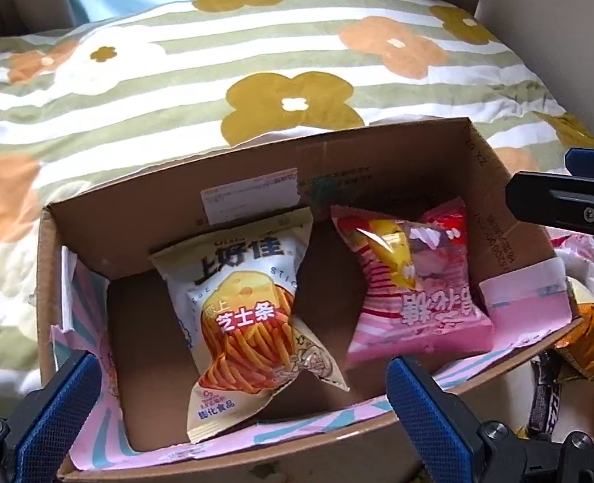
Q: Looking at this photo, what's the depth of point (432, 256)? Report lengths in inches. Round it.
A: Around 9 inches
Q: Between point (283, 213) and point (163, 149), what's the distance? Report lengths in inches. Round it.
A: Around 16 inches
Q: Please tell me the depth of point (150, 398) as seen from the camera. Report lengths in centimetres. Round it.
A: Around 22 centimetres
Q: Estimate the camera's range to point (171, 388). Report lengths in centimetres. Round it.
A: Around 22 centimetres
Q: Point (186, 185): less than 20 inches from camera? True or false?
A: True
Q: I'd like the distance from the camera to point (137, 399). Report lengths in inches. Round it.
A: Around 8 inches
